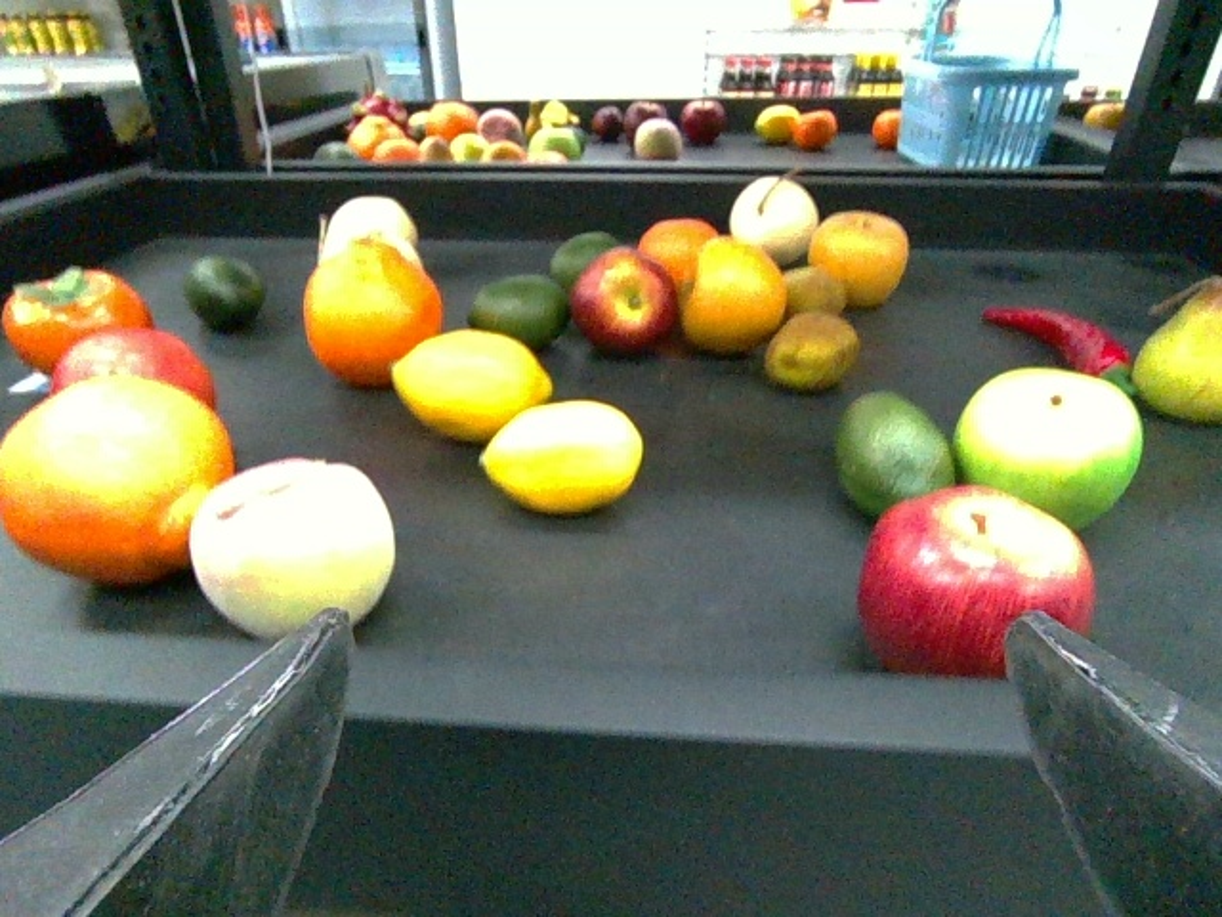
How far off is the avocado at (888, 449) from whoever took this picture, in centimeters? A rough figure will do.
About 38cm.
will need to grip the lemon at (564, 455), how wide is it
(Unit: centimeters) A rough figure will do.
Approximately 6cm.
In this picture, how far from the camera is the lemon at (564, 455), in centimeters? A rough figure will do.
38cm from the camera.
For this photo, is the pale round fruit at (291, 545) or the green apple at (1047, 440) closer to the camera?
The pale round fruit is closer to the camera.
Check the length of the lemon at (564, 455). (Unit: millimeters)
close to 85mm
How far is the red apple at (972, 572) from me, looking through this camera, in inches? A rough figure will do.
Roughly 10in.
